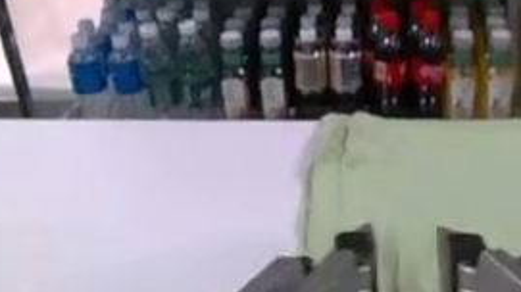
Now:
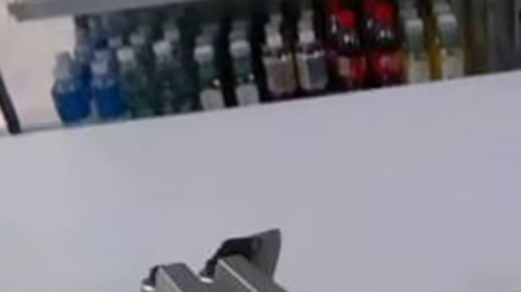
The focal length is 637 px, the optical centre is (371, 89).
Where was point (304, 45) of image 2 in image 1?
[340, 42]
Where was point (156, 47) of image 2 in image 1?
[182, 25]
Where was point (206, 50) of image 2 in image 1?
[234, 36]
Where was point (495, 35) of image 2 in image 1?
out of view
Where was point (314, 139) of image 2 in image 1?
[297, 179]
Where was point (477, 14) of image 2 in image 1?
out of view
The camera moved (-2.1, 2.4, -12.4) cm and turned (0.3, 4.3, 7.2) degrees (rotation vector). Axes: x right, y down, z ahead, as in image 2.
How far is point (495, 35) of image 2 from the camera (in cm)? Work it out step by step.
In image 1: out of view, so can't triangulate
Depth by eye ≈ 122.9 cm
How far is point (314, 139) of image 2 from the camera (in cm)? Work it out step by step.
In image 1: (297, 179)
Lens distortion: small
Without the rotation = (297, 179) rotated by (-0.3, -4.3, -7.2) degrees = (260, 195)
Disparity in y = 195 − 139 = 56 px
Pixels from centre = 195 − 89 = 106 px
Depth = (focal length × move down − pixels from centre × move ahead) ÷ disparity = (637 × 2.4 − 106 × (-12.4)) ÷ 56 = (1528.8 − (-1314.4)) ÷ 56 = 2843.2 ÷ 56 = 50.8 cm
